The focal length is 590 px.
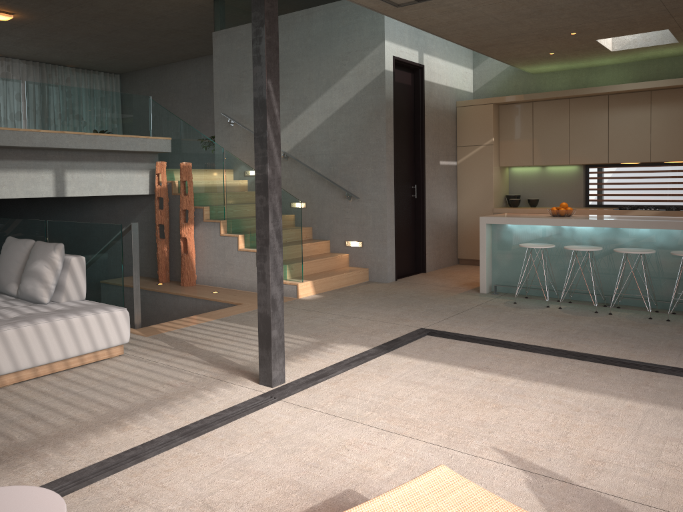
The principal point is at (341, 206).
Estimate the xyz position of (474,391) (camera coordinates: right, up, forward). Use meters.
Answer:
(0.85, -1.18, 3.75)

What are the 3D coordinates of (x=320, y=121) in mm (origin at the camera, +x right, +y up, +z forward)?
(-295, 1202, 8275)

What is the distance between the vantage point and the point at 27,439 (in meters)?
3.10

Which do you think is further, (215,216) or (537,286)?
(215,216)

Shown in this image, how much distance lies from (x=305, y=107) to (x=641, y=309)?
4.97m

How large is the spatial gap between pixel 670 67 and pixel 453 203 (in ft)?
11.4

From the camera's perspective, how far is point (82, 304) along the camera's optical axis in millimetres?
4681

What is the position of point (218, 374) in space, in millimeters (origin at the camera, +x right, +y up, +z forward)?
(-858, -1171, 4110)

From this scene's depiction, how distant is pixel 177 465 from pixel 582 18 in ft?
18.0

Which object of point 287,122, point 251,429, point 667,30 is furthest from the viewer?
point 287,122

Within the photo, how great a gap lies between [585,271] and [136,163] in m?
5.78

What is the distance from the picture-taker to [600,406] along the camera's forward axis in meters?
3.48

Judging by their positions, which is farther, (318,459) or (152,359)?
(152,359)

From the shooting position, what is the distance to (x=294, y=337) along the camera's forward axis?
5.08 m

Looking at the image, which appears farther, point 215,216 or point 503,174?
point 503,174

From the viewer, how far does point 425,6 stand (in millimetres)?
5483

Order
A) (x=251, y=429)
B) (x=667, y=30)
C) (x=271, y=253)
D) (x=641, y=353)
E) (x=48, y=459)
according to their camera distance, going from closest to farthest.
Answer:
(x=48, y=459), (x=251, y=429), (x=271, y=253), (x=641, y=353), (x=667, y=30)

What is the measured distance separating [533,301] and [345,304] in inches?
80.4

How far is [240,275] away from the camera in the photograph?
289 inches

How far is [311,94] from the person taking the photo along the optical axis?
835 centimetres

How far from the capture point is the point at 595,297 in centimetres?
631

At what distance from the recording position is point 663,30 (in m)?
7.19

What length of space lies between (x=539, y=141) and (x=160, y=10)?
6591 millimetres
